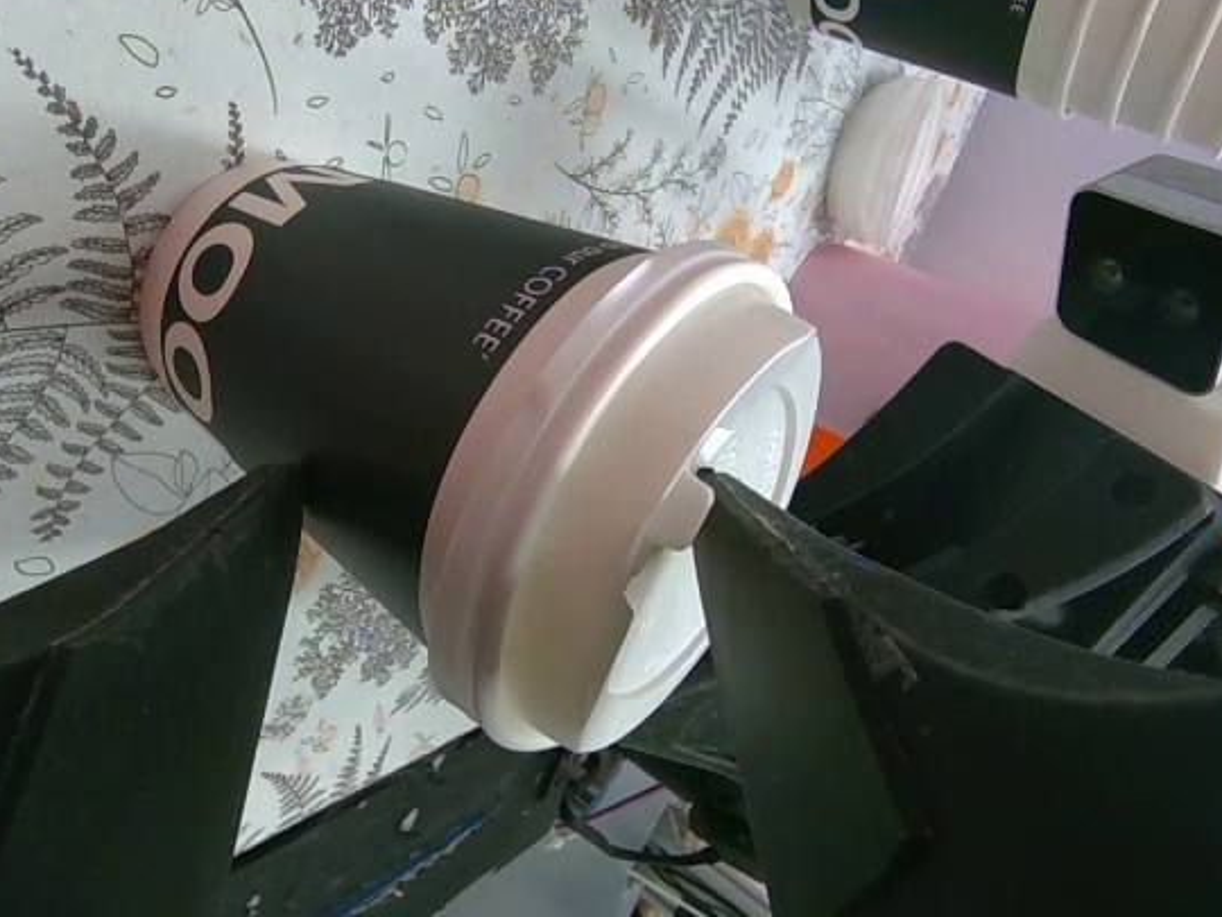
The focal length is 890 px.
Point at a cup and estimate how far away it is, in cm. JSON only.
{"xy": [501, 395], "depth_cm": 12.0}
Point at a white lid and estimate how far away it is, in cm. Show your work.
Pixel: (670, 367)
Edge pixels: (482, 726), (741, 255)
Span in pixels = √((741 - 482)² + (726 - 255)²) = 538 px
Actual span ≈ 7.7 cm
Distance from the camera = focal length · actual span / span in pixels = 890 · 7.7 / 538 = 12.7 cm
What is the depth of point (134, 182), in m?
0.170
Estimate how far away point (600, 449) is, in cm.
11.5
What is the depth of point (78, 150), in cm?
16.0
